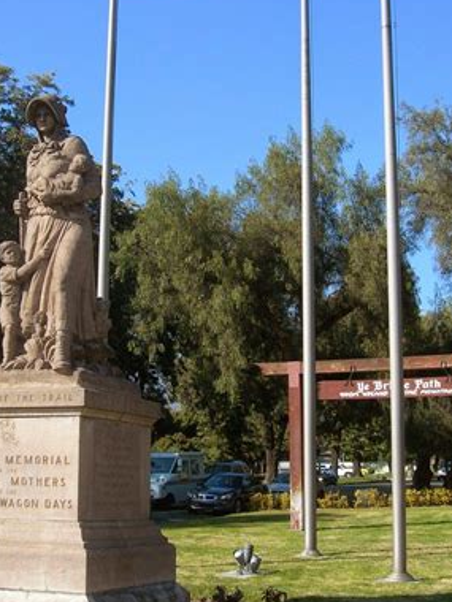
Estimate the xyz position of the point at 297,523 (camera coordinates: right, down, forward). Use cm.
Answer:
(162, 508, 2383)

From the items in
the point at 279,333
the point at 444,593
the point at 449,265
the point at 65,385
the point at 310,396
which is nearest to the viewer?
the point at 65,385

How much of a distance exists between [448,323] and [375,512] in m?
11.1

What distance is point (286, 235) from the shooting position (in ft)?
122

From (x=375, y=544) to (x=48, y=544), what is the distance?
1187cm

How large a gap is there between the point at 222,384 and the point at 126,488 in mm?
25566

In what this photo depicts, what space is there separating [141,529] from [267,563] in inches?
256

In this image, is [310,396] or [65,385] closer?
[65,385]

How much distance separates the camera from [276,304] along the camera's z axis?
37.4m

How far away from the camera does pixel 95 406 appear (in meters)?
9.63

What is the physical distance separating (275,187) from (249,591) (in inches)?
1049

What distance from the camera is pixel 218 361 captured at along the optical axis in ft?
119

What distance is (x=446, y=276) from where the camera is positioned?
102 ft

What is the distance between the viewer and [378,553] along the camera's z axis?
59.5 ft

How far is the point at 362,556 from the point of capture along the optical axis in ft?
57.8

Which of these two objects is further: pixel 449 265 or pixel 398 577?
pixel 449 265

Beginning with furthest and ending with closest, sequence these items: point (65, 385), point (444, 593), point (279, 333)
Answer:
point (279, 333)
point (444, 593)
point (65, 385)

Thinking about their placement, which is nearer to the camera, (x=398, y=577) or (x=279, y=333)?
(x=398, y=577)

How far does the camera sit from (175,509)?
1498 inches

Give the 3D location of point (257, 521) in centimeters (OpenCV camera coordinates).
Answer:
(81, 571, 2694)

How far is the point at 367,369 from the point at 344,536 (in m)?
5.08

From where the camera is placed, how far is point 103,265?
16233 mm

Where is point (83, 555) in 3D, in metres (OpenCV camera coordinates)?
(-1.25, 2.21, 9.04)
